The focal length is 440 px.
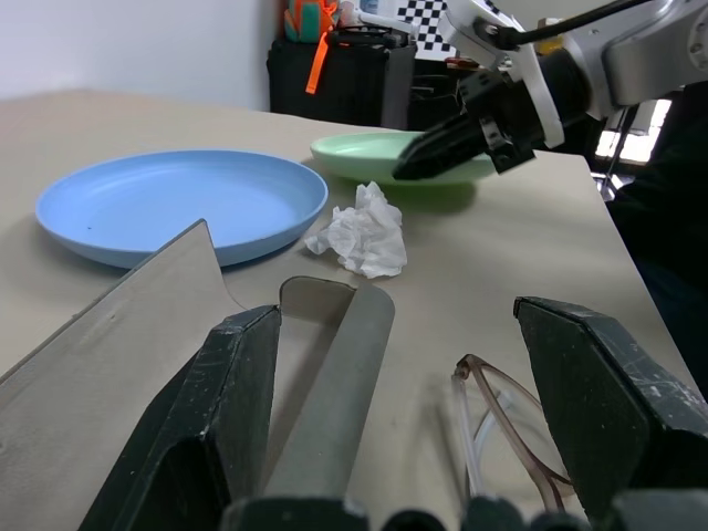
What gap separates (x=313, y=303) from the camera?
220mm

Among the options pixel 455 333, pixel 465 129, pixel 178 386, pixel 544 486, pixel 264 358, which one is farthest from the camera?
pixel 465 129

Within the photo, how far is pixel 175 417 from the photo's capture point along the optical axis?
0.201 feet

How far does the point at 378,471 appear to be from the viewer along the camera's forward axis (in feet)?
0.497

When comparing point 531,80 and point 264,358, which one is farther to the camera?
point 531,80

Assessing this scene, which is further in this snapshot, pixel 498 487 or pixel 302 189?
pixel 302 189

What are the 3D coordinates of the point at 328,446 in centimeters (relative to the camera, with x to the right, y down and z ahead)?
(-0.8, 5.7, 13.8)

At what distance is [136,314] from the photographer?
0.479ft

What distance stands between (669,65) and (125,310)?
0.310 meters

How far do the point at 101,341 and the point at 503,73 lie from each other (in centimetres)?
26.4

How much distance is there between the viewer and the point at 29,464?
0.113 meters

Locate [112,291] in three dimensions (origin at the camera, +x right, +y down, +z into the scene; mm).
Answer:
(-75, 7, 135)

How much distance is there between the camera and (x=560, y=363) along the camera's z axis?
0.083 metres

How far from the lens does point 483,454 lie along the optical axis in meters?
0.160

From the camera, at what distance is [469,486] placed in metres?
0.150

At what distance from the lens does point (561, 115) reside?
0.926 feet

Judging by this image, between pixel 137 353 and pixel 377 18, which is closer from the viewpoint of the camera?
pixel 137 353

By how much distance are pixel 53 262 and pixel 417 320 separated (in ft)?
0.720

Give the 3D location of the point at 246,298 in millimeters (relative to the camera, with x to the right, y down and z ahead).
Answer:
(-58, 16, 235)

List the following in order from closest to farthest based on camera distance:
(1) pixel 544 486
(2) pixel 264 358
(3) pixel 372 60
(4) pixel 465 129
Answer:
(2) pixel 264 358, (1) pixel 544 486, (4) pixel 465 129, (3) pixel 372 60

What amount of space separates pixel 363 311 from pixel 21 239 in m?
0.240

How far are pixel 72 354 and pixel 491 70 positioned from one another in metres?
0.271

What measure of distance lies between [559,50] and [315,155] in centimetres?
21.6
